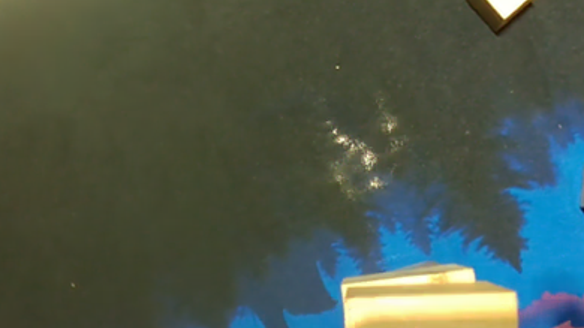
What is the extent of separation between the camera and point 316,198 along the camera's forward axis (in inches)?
17.41

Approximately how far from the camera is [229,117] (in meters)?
0.453

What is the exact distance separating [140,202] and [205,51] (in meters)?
0.110

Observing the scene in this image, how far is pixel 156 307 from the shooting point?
1.463 ft

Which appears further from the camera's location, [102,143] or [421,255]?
[102,143]

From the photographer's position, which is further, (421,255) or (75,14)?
(75,14)

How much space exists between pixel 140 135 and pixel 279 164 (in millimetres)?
95

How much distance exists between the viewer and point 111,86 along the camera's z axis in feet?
1.519

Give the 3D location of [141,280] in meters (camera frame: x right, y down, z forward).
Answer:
(-0.099, 0.077, 0.449)

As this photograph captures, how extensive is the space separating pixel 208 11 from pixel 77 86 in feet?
0.335

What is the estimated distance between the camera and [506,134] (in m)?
0.434

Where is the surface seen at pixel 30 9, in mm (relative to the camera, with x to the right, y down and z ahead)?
(-177, -104, 474)

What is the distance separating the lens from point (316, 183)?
1.454 ft

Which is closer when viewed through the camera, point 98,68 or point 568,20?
point 568,20

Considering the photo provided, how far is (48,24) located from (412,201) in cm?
27.2

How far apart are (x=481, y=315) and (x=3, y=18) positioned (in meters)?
0.415

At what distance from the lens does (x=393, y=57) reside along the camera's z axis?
0.446 m

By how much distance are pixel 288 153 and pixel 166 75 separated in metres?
0.097

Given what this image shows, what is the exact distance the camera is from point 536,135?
432 mm

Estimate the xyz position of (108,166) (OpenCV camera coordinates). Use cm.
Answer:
(-12.2, 0.2, 45.8)

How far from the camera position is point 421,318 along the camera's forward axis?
16.9 centimetres
